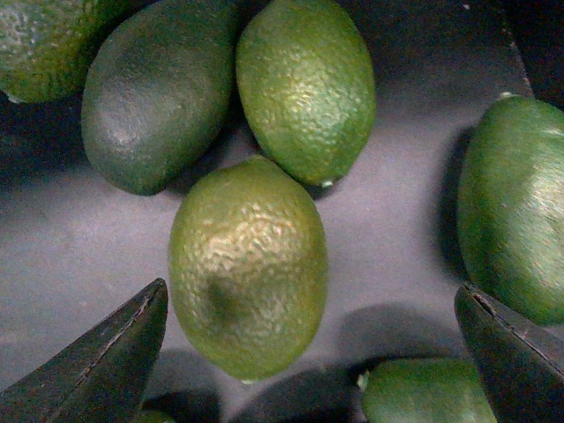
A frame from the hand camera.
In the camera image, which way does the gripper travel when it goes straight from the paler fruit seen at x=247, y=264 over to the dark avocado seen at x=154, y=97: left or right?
Left.
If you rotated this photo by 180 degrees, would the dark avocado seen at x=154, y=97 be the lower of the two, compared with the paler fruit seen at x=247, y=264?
Yes.
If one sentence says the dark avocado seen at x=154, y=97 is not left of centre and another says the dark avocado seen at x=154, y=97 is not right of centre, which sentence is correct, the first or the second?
The second.
